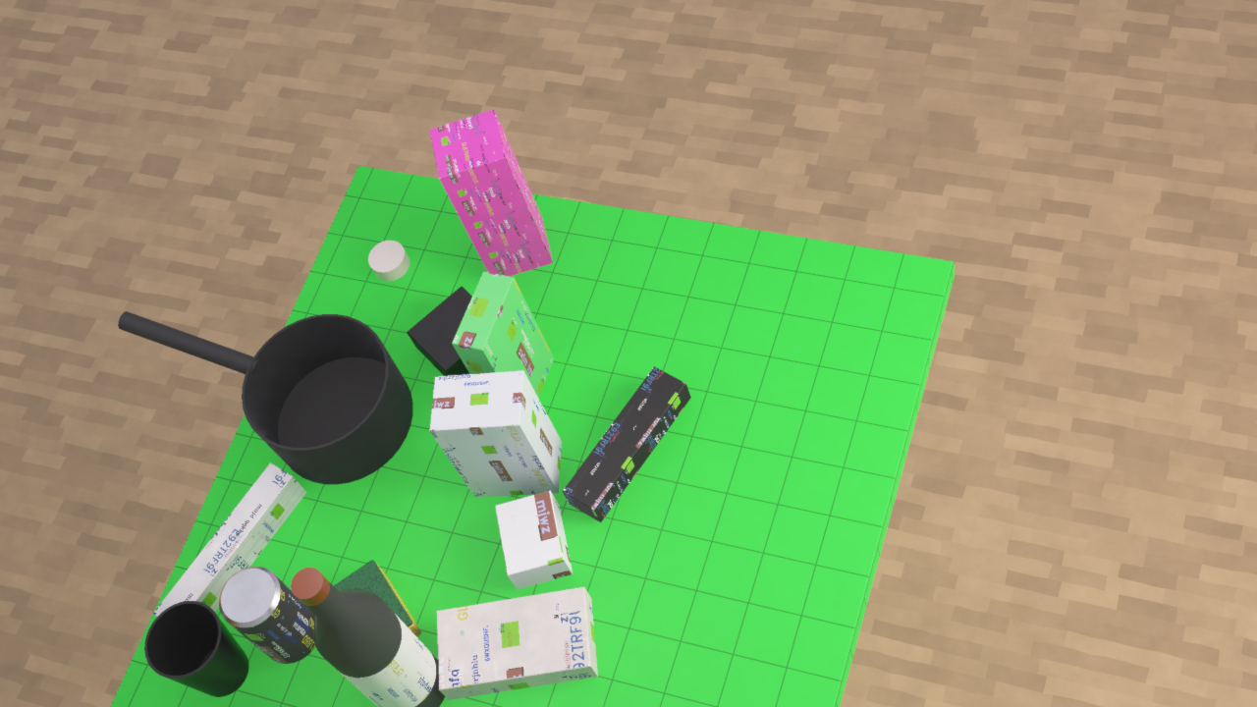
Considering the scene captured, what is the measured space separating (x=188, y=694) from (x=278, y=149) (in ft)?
5.78

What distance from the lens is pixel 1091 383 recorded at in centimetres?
272.3

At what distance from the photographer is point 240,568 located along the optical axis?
1808 millimetres

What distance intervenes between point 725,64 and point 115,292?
50.22 inches

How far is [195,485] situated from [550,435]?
1.40m

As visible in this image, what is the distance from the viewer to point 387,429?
71.55 inches

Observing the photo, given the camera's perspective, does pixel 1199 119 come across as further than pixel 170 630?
Yes

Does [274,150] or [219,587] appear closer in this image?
[219,587]

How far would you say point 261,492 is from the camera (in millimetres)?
1814

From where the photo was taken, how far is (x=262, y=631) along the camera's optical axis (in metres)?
1.67

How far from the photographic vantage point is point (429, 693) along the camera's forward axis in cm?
166.7

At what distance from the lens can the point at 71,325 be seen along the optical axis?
3.21 metres

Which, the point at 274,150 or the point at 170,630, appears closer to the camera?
the point at 170,630

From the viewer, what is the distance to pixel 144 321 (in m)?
1.87

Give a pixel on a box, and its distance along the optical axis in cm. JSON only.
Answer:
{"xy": [238, 539], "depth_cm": 179.1}

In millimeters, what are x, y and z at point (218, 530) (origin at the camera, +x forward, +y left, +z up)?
(1802, 449, -194)

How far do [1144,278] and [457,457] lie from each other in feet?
5.01

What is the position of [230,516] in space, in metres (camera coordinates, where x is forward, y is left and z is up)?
(1.807, 0.437, -0.180)
